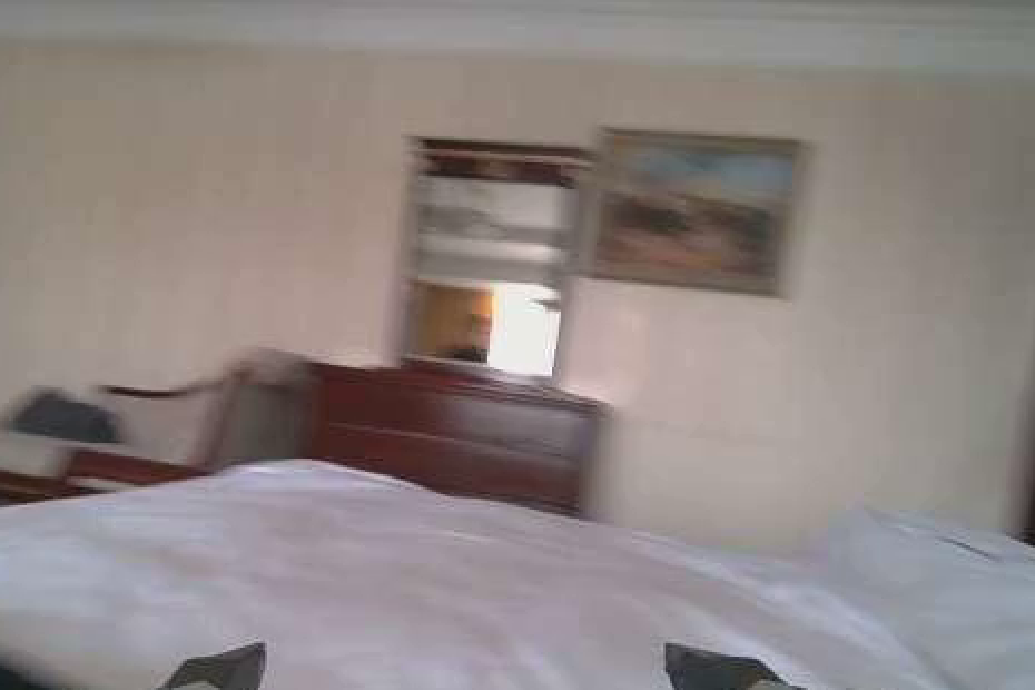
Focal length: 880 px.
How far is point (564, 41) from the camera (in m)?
3.576
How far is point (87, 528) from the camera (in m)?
0.952
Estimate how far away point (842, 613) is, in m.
1.063
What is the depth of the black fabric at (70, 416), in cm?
370.0
